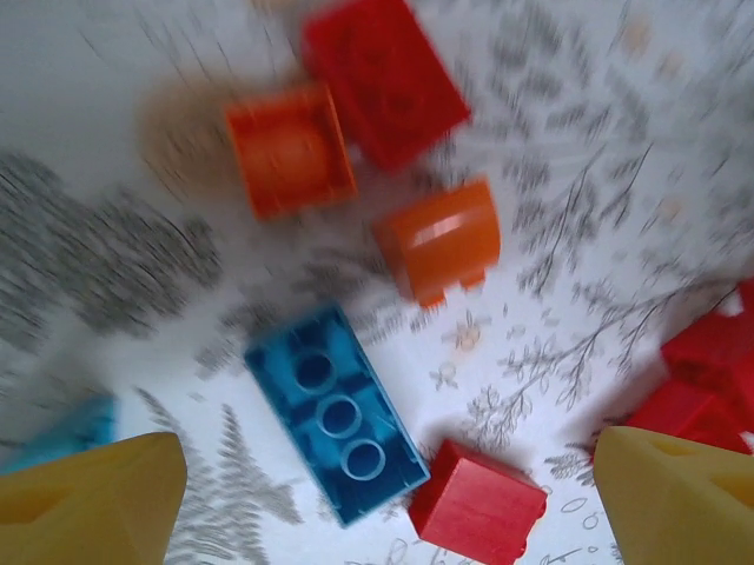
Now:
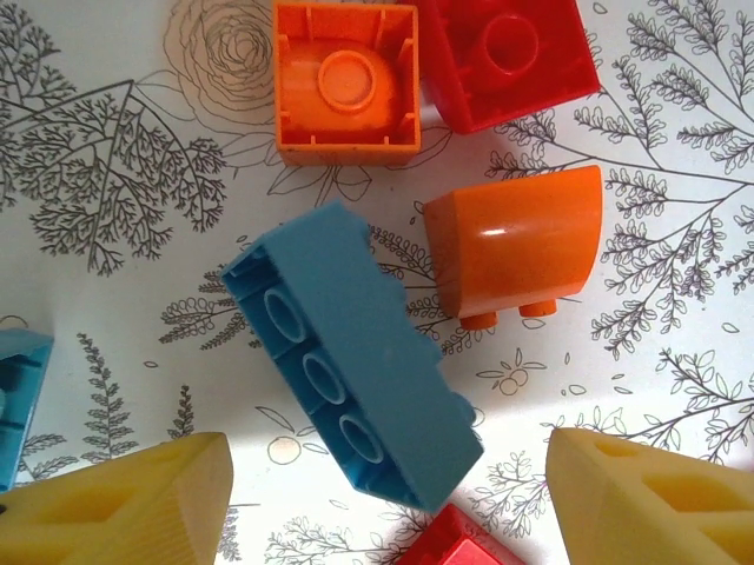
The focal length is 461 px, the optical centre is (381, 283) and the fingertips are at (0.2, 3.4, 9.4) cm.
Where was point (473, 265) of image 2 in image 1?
[415, 266]
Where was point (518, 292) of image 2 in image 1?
[454, 275]
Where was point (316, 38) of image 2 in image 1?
[261, 129]
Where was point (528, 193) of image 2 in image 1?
[440, 208]
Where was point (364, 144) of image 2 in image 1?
[316, 200]
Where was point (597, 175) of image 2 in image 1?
[485, 185]
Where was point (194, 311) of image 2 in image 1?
[220, 348]
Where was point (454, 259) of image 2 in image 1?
[401, 263]
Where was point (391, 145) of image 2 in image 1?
[336, 195]
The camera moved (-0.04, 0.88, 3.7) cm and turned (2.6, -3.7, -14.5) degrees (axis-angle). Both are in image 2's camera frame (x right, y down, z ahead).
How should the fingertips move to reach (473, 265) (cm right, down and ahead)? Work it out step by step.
Same point in image 1: (415, 266)
Lens distortion: small
Without the rotation = (415, 266) rotated by (-2.6, 3.7, 14.5) degrees = (445, 300)
Parallax in y = 300 - 265 = 35 px
Pixels from centre = 300 - 283 = 17 px
Depth = (focal length * move down - pixels from centre * move ahead) / parallax = (461 * 0.88 - 17 * 3.7) / 35 = (405.68 - 62.9) / 35 = 342.78 / 35 = 9.8 cm
Right of the camera = (x - centre x) * depth / focal length = (473 - 381) * 9.8 / 461 = 2.0 cm
Down from the camera = (y - centre y) * depth / focal length = (265 - 283) * 9.8 / 461 = -0.4 cm
From the fingertips = (right, down, depth) - fingertips = (2.0, -0.4, 9.8) - (0.2, 3.4, 9.4) = (1.8, -3.8, 0.4) cm
Between the fingers? no
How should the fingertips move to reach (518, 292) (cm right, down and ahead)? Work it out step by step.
Same point in image 1: (454, 275)
Lens distortion: small
Without the rotation = (454, 275) rotated by (-2.6, 3.7, 14.5) degrees = (482, 318)
Parallax in x = 482 - 518 = -36 px
Pixels from centre = 482 - 381 = 101 px
Depth = (focal length * move right - pixels from centre * move ahead) / parallax = (461 * (-0.04) - 101 * 3.7) / (-36) = (-18.44 - 373.7) / (-36) = -392.14 / (-36) = 10.9 cm
Right of the camera = (x - centre x) * depth / focal length = (518 - 381) * 10.9 / 461 = 3.2 cm
Down from the camera = (y - centre y) * depth / focal length = (292 - 283) * 10.9 / 461 = 0.2 cm
From the fingertips = (right, down, depth) - fingertips = (3.2, 0.2, 10.9) - (0.2, 3.4, 9.4) = (3.0, -3.2, 1.5) cm
Between the fingers? no
